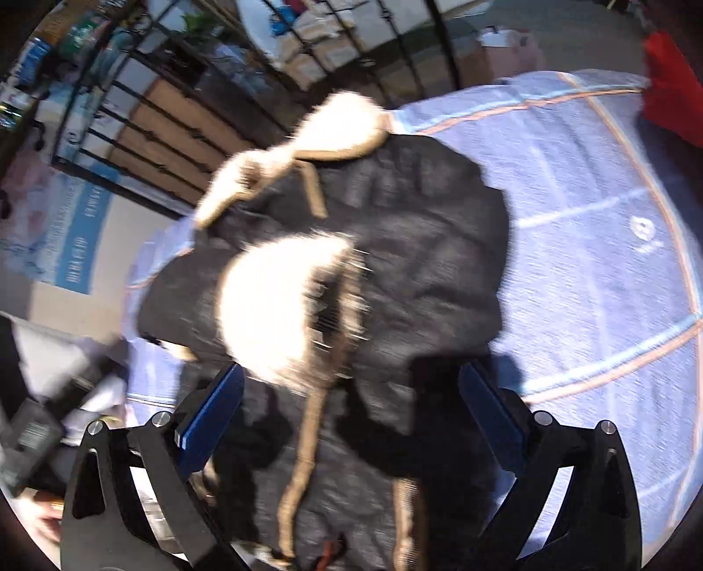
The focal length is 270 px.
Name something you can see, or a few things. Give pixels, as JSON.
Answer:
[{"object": "black metal bed rail", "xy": [175, 118]}, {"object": "lilac checked sheet", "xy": [606, 246]}]

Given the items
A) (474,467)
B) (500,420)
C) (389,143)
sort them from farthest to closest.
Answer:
(389,143) → (474,467) → (500,420)

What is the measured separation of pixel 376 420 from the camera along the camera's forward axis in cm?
21.8

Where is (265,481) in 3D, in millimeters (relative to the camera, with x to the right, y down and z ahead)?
(-99, 221, 242)

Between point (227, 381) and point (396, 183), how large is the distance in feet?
0.72

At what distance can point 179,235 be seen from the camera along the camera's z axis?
1.683ft

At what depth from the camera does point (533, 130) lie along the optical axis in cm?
22.9

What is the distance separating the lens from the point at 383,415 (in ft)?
0.71

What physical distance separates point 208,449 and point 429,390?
182 mm

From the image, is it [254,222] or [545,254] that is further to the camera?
[254,222]

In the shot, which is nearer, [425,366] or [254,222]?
[425,366]

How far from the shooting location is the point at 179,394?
1.065 feet

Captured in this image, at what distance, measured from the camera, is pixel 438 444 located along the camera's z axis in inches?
7.63

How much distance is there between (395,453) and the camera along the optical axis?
0.675ft

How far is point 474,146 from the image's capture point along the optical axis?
26.3cm

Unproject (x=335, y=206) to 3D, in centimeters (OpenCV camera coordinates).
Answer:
(-1.5, -7.9, 24.4)

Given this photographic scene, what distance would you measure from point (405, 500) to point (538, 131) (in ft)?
1.41

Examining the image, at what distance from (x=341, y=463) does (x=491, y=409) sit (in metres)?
0.20
